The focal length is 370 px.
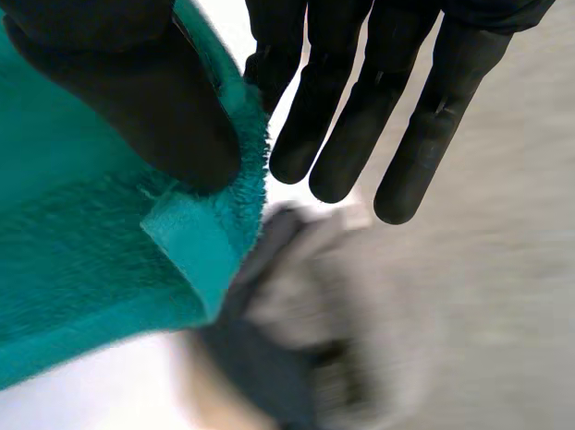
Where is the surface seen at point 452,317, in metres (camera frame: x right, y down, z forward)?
(0.306, 0.192, 0.677)

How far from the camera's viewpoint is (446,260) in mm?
642

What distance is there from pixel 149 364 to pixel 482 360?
628 millimetres

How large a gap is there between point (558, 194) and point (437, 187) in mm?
166

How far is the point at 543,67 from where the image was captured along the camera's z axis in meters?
0.485

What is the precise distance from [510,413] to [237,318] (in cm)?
68.1

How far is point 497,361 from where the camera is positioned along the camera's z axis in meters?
0.666

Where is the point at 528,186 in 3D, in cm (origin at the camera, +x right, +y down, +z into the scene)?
(36.1, -4.2, 54.4)

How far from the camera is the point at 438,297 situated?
0.674 metres

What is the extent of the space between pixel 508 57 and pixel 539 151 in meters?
0.140

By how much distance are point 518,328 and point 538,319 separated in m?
0.035

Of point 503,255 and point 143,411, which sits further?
point 503,255

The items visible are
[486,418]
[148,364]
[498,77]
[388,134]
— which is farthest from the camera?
[486,418]

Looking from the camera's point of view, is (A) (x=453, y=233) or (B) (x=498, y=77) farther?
(A) (x=453, y=233)

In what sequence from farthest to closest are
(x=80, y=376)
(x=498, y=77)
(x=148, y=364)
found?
(x=498, y=77), (x=148, y=364), (x=80, y=376)

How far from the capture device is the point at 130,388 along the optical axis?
283mm

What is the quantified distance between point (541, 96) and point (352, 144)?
1.687ft

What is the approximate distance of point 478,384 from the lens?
70.1cm

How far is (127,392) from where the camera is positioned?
0.280 meters

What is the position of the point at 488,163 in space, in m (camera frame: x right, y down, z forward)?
(0.308, -0.079, 0.557)

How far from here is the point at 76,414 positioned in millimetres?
248

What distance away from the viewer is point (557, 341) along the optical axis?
0.606 metres

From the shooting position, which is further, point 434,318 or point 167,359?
point 434,318
